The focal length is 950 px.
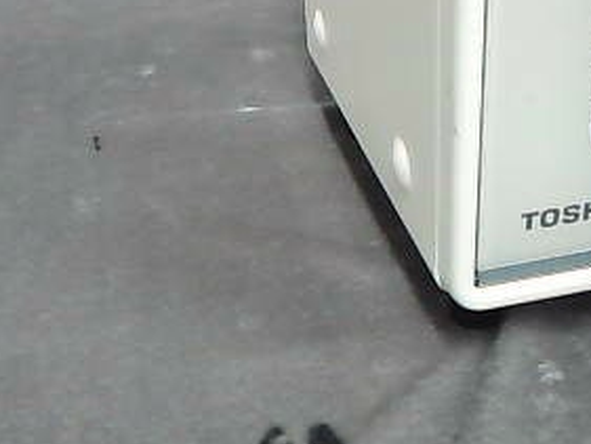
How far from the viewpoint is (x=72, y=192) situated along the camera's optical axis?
1.364 feet

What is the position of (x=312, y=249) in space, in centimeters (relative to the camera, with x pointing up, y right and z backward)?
(-1.1, 0.6, -36.7)

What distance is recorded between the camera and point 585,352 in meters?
0.306

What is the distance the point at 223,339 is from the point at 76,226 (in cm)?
10.1

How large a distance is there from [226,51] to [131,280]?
21.4 cm

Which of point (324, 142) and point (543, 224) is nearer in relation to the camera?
point (543, 224)

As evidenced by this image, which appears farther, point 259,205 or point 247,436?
point 259,205

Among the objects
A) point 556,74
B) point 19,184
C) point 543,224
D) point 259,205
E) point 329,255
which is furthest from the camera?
point 19,184

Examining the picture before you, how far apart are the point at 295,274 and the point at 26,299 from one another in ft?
0.326

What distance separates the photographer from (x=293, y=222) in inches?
15.12

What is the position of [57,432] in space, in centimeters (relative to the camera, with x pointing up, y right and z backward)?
(-6.4, -7.3, -29.3)

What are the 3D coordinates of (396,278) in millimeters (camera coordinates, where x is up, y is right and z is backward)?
(-21, 37, -347)

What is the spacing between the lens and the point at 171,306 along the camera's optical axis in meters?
0.344

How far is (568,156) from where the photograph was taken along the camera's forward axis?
10.61 inches

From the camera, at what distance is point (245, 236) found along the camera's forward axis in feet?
1.239

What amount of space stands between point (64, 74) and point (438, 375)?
1.012 feet

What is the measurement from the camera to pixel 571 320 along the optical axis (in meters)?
0.320

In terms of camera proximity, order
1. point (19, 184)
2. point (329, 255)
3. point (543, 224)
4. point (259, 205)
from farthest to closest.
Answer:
point (19, 184) > point (259, 205) > point (329, 255) > point (543, 224)

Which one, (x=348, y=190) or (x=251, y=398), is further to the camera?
(x=348, y=190)

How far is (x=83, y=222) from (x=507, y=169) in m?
0.195

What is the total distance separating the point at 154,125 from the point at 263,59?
0.087 meters

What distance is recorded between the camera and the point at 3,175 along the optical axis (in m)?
0.433

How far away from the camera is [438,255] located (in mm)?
288
